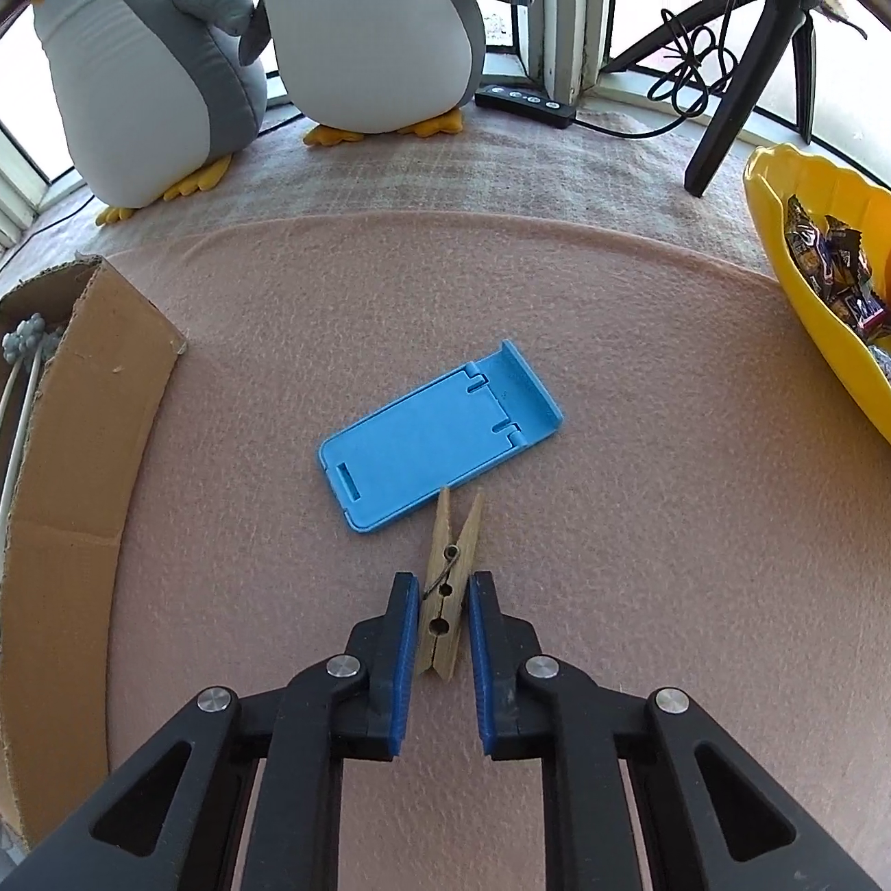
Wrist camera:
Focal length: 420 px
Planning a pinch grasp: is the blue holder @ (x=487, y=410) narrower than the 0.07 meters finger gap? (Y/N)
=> Y
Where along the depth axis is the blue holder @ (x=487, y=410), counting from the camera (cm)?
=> 13.9 centimeters
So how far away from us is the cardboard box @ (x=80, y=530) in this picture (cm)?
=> 11.7 centimeters
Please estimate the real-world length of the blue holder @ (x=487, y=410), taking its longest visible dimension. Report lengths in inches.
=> 3.0 inches
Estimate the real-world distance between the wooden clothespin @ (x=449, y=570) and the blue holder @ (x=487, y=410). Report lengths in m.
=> 0.054 meters
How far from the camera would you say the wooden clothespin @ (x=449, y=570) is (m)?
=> 0.124 meters
